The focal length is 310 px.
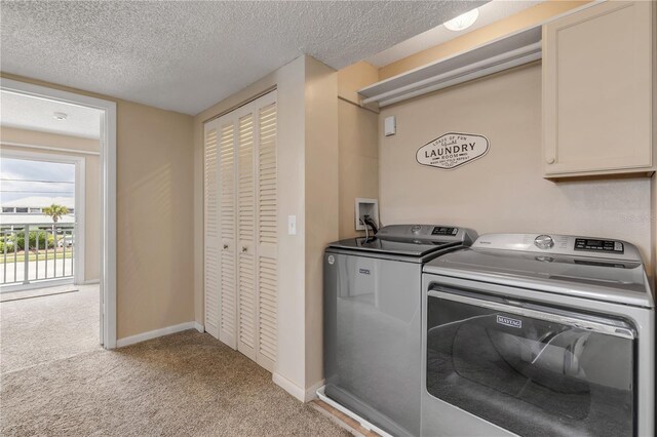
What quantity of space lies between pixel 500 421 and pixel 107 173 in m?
3.25

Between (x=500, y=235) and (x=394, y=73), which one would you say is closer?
(x=500, y=235)

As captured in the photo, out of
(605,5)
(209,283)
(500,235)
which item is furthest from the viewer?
(209,283)

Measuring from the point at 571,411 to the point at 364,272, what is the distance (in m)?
1.04

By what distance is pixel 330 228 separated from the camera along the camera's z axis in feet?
6.93

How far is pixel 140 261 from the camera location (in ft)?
9.47

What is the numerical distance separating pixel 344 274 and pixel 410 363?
61 centimetres

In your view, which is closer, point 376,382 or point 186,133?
point 376,382

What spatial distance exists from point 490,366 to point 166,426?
1740 mm

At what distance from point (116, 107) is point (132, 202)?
0.85 meters

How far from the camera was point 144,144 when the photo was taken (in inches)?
114

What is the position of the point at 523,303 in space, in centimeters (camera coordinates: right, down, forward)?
(78, 34, 123)

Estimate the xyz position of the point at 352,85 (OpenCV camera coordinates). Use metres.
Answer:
(0.18, -1.01, 2.34)

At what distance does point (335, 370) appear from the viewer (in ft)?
6.50

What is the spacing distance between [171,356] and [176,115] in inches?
89.4

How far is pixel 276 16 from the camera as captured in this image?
5.24ft

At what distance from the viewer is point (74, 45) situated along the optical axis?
188cm

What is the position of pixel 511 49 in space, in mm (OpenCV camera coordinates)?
(1023, -943, 1719)

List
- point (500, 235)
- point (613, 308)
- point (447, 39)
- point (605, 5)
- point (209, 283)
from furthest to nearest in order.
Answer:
point (209, 283), point (447, 39), point (500, 235), point (605, 5), point (613, 308)

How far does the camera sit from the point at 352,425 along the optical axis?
1760mm

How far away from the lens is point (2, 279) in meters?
4.56

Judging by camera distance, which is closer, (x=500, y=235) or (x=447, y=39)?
(x=500, y=235)

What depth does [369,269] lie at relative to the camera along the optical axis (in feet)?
5.87
